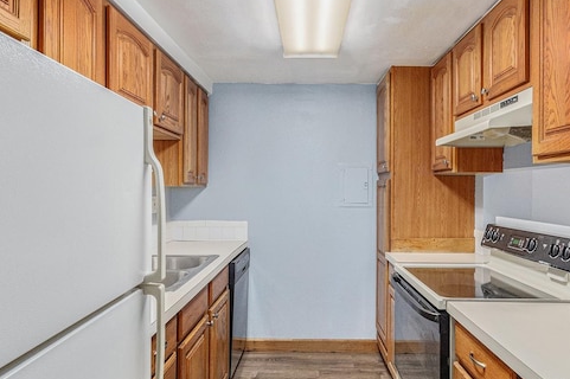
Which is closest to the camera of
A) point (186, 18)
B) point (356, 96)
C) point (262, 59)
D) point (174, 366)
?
point (174, 366)

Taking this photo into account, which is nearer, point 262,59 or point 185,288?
point 185,288

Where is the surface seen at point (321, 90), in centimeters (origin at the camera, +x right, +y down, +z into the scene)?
(31, -82, 314)

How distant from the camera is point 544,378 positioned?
32.1 inches

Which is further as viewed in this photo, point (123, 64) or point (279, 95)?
point (279, 95)

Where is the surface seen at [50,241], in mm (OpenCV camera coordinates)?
(-333, 73, 575)

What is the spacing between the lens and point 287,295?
3.18 m

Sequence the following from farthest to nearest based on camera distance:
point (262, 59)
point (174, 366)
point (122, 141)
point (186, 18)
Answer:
point (262, 59) > point (186, 18) > point (174, 366) > point (122, 141)

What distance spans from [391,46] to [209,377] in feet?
6.91

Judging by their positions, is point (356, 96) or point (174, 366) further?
point (356, 96)

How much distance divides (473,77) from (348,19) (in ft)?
2.40

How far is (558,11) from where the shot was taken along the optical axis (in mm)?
1288

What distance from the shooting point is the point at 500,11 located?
1.67 m

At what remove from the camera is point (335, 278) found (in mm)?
3139

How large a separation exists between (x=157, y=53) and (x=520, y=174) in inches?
83.5

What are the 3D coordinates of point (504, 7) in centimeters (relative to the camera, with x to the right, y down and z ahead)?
(98, -81, 164)

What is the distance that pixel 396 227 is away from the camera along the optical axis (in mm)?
2632

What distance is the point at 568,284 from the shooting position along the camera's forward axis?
4.55 ft

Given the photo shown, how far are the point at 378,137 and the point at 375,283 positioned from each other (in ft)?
3.89

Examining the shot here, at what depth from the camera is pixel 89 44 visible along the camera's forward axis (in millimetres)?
1465

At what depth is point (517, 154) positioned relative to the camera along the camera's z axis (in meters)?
2.14

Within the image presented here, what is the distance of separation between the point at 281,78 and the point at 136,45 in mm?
1346

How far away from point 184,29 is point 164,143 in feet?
2.68
